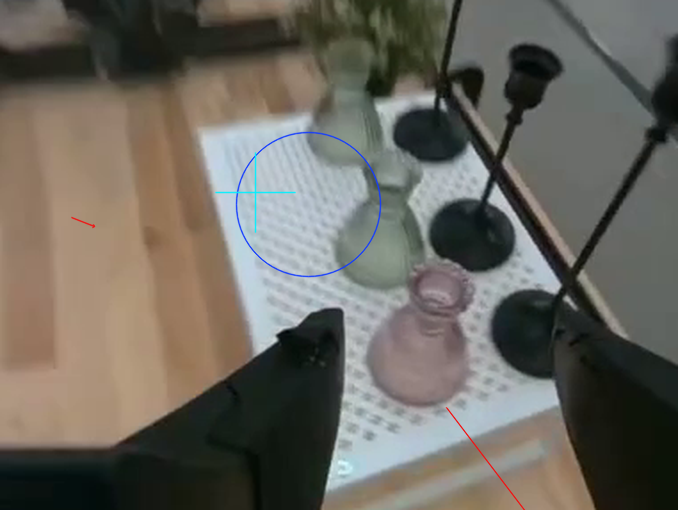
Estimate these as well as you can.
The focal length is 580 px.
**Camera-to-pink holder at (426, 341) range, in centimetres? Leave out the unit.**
36.0

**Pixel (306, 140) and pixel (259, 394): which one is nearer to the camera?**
pixel (259, 394)

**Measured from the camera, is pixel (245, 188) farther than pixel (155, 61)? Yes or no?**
No.

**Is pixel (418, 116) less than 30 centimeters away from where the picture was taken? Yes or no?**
No.

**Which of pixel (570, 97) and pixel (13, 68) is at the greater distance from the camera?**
pixel (570, 97)

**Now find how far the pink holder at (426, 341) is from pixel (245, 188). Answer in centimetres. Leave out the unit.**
20.8

